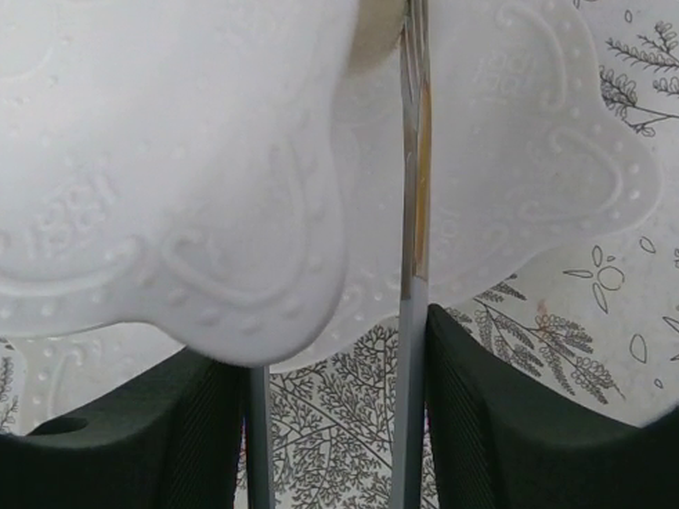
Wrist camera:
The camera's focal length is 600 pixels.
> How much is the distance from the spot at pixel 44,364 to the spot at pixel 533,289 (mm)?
around 199 mm
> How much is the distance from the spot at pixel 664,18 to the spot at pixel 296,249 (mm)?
around 188 mm
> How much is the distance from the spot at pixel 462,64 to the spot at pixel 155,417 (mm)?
around 164 mm
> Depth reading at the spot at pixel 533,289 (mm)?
around 204 mm
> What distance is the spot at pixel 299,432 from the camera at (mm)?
around 223 mm
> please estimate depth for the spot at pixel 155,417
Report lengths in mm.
around 78 mm
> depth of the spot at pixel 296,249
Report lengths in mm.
around 81 mm
